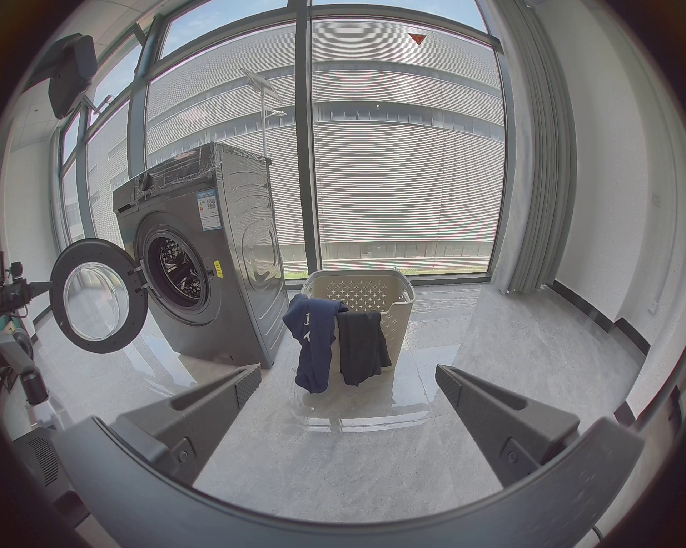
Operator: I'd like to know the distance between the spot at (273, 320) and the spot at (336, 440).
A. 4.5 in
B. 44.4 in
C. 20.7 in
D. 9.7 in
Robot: C
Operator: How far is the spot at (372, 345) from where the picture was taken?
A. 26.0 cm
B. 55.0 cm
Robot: B
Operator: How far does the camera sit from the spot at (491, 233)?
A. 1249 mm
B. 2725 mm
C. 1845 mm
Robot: A
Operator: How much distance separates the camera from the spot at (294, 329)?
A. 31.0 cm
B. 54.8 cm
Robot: B
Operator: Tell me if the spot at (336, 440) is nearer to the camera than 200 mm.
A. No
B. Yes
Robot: A
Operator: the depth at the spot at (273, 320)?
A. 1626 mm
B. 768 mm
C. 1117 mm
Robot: B
